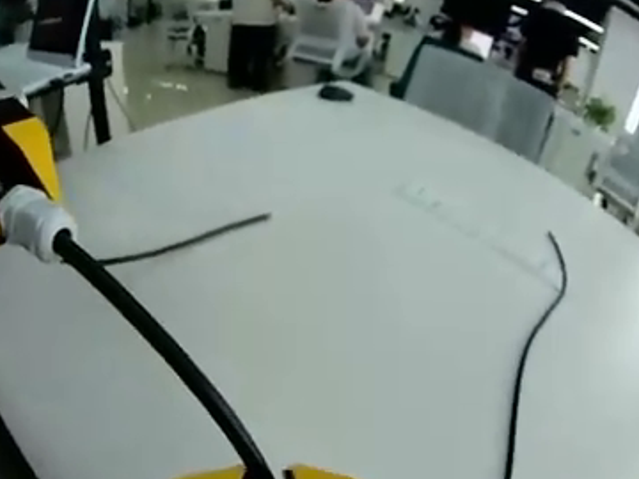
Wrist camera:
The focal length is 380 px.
What depth would a depth sensor at the camera report for pixel x=31, y=87?
Depth: 41.4 cm.
Which is at a greater distance from the camera, the gland located at x=27, y=222 or pixel x=135, y=82?
Pixel x=135, y=82.
How much greater is the camera distance to pixel x=347, y=382 than to pixel x=16, y=222?
By about 20.2 cm.
I'd like the distance from the camera to pixel x=393, y=261.
Somewhere near 44.3 cm.
Checking: how far is pixel x=141, y=437 from my camera right now?
Around 22.0 cm.
